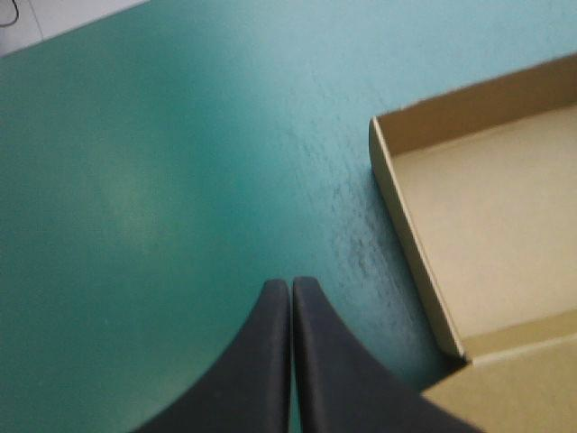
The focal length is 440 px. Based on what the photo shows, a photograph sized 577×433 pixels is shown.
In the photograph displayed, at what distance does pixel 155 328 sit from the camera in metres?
0.424

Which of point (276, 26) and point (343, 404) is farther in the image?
point (276, 26)

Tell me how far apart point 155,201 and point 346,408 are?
1.400 feet

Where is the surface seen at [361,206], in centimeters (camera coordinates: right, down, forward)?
(7.4, 1.2, 43.0)

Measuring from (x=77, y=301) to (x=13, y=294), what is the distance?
2.80 inches

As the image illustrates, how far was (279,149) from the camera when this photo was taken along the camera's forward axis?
46.2 cm

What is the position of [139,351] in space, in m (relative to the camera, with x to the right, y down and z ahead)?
(-0.136, 0.147, 0.420)

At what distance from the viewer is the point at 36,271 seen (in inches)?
18.05

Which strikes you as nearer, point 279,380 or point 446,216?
point 279,380

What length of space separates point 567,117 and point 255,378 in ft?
1.465

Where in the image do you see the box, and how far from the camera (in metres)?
(486, 208), 0.406 metres

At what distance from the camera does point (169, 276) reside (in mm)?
438

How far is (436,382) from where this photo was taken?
0.373 meters

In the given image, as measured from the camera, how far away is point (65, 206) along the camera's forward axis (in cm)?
47.8

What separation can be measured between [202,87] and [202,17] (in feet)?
0.311

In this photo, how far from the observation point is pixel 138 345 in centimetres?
42.1

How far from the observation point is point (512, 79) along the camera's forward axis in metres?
0.342
